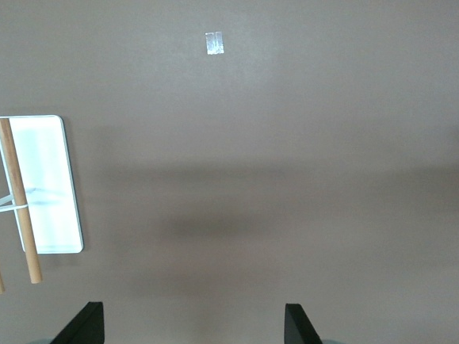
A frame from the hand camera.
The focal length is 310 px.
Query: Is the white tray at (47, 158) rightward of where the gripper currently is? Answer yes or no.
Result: No.
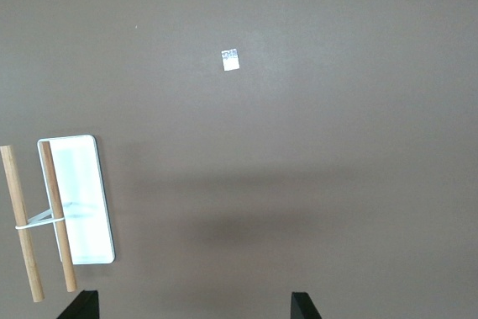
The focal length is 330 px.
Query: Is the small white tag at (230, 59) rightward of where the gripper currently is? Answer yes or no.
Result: Yes.
